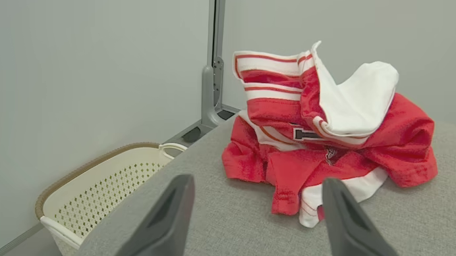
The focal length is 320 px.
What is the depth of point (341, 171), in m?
0.29
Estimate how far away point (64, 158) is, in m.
0.60
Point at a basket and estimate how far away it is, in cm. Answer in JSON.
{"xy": [80, 199], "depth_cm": 64.0}
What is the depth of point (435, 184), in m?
0.35
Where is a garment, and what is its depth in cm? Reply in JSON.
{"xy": [319, 129], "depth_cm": 27.2}
